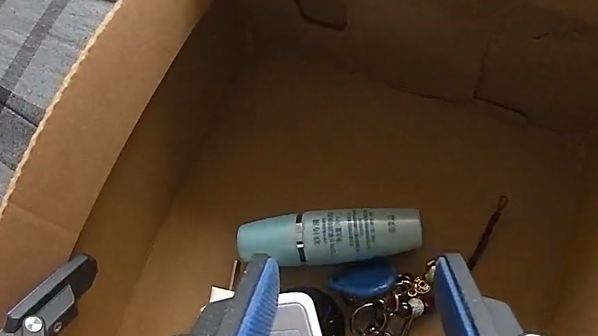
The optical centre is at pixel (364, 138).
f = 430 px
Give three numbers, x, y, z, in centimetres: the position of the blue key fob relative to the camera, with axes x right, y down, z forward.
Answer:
(0.2, 5.7, 19.0)
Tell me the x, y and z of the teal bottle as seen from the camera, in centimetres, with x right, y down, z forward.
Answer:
(-1.2, 3.6, 18.8)
